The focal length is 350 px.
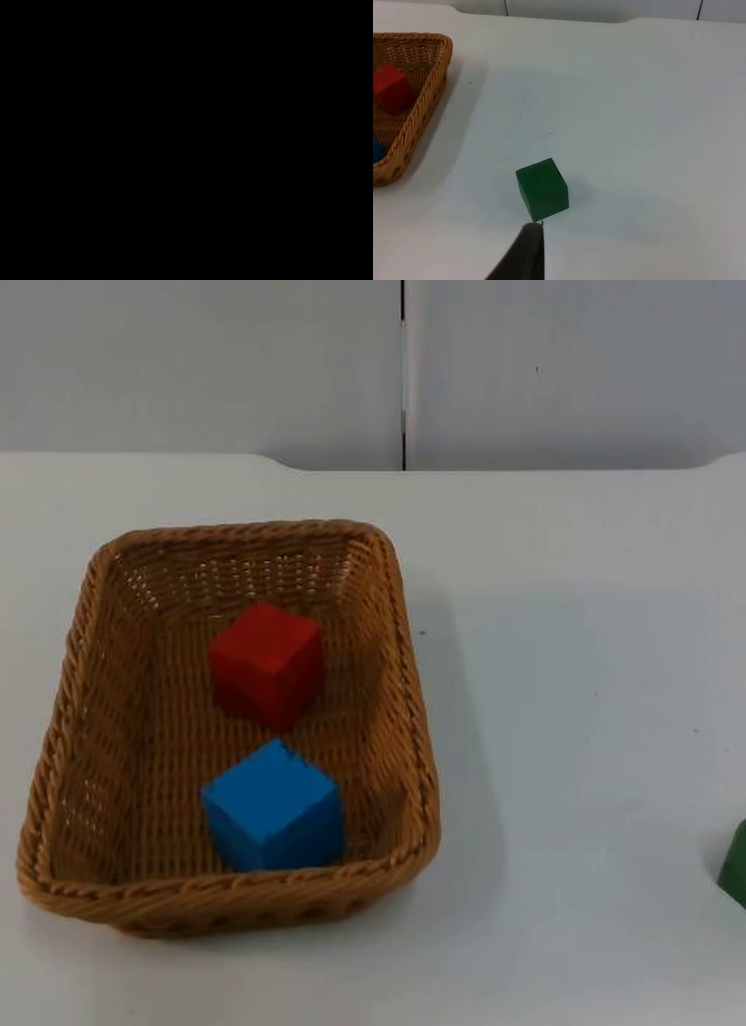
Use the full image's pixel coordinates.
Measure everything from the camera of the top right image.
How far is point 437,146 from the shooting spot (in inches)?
20.70

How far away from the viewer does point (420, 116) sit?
1.641ft

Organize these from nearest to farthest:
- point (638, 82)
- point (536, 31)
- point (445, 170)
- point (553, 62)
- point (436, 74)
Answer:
point (445, 170), point (436, 74), point (638, 82), point (553, 62), point (536, 31)

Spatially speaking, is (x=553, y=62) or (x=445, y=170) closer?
(x=445, y=170)

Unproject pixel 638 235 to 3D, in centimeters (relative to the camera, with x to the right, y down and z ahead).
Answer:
(9.3, 10.0, 41.6)

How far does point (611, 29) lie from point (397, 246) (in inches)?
20.87

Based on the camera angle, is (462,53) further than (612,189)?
Yes

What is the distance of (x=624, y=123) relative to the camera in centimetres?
53.3

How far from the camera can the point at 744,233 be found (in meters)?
0.410

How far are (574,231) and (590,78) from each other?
0.943 feet

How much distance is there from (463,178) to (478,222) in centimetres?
7.4

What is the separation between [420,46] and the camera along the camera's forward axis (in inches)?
23.90

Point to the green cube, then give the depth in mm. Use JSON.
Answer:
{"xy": [543, 189], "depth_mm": 406}

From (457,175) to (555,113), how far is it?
17.6 centimetres

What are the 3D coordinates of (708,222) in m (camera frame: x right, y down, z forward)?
(0.177, 0.085, 0.422)

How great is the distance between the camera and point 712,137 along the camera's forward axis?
50.5 cm

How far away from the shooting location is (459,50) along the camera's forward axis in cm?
68.0

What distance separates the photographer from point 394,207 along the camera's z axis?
463 millimetres
